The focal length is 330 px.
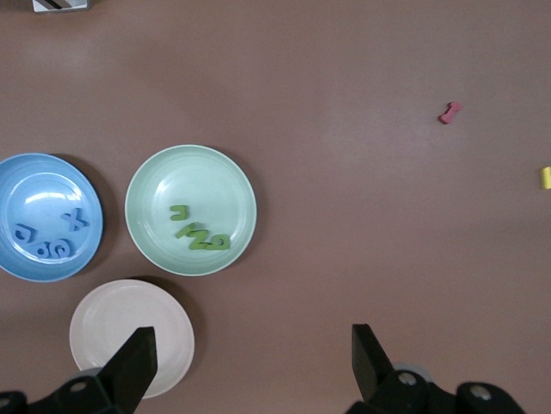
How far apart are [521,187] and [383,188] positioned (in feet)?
0.706

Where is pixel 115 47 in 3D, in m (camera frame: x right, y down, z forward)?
(-0.245, -0.244, 0.502)

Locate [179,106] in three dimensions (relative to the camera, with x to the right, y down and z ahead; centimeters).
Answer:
(-15.0, -15.6, 50.9)

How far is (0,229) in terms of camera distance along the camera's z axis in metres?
0.523

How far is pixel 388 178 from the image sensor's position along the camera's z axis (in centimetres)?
51.6

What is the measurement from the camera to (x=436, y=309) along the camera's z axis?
53.8cm

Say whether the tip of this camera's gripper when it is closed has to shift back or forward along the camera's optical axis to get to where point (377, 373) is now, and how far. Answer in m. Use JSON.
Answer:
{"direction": "back", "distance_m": 0.051}

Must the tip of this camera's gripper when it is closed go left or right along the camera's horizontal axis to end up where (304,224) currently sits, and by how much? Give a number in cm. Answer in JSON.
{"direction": "right", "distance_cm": 5.3}

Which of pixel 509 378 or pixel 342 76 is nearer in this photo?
pixel 342 76

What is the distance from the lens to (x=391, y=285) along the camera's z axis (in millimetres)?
535

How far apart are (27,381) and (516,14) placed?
0.975 m

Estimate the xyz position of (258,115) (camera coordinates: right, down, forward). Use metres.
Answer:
(-0.028, -0.142, 0.509)

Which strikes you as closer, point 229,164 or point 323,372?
point 229,164

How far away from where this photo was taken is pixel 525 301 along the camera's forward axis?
534 mm

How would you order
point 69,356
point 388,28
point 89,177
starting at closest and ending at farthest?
1. point 388,28
2. point 89,177
3. point 69,356

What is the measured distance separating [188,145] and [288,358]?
37.8 cm

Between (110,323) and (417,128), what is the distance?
58.1 centimetres

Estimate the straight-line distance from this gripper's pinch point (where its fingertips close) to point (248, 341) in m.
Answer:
0.420

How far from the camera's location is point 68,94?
511mm

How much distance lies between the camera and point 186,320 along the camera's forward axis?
1.721 feet

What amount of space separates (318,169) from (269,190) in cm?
8.1

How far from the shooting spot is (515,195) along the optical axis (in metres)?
0.515

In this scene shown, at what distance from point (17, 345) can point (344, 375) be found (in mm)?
554

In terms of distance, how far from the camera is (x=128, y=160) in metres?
0.520

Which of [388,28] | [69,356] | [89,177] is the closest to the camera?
[388,28]

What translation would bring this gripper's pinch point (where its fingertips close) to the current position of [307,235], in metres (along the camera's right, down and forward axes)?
(0.059, -0.018, 0.364)

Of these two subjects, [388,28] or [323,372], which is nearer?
[388,28]
